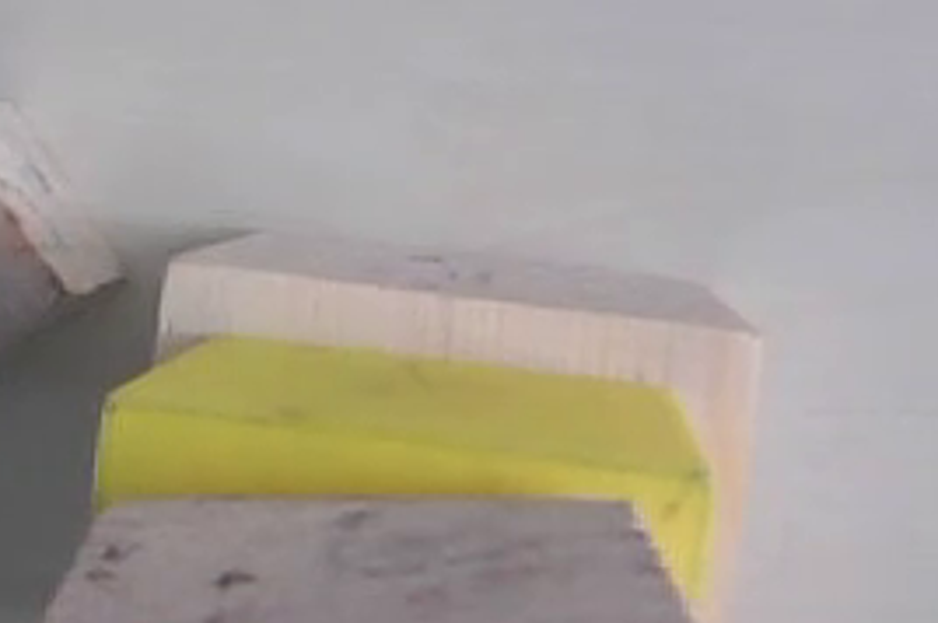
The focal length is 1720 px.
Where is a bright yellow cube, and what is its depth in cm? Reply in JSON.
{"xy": [253, 414], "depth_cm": 17.2}
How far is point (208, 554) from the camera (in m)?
0.132
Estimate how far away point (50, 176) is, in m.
0.304
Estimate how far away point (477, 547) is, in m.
0.133
